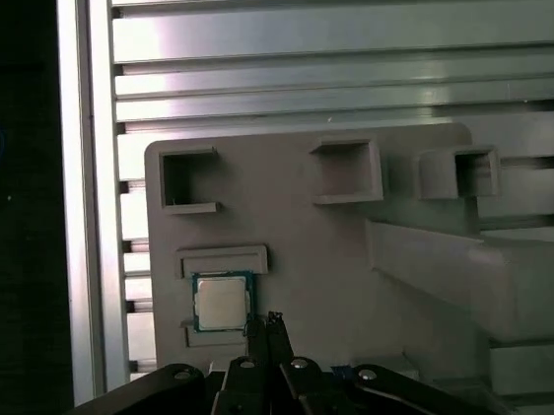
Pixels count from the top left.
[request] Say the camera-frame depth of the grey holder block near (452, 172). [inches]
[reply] 8.6in
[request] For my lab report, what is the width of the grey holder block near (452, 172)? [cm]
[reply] 2.9cm
